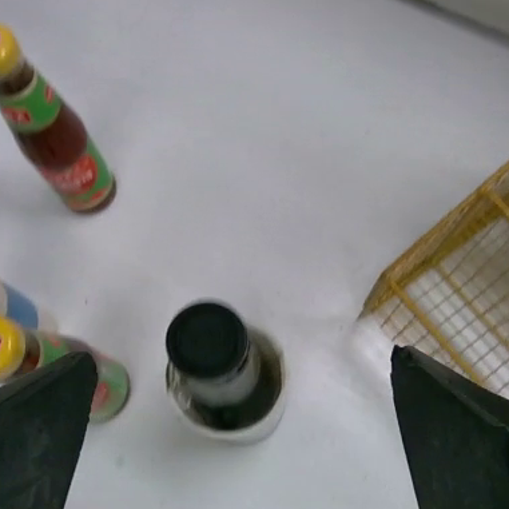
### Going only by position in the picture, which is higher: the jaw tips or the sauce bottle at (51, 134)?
the sauce bottle at (51, 134)

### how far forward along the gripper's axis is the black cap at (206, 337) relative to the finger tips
approx. 3.4 cm

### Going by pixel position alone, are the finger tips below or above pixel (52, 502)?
above

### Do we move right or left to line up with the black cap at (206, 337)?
left

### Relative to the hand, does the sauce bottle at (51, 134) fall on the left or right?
left

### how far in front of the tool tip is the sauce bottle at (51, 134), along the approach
approx. 25.5 cm

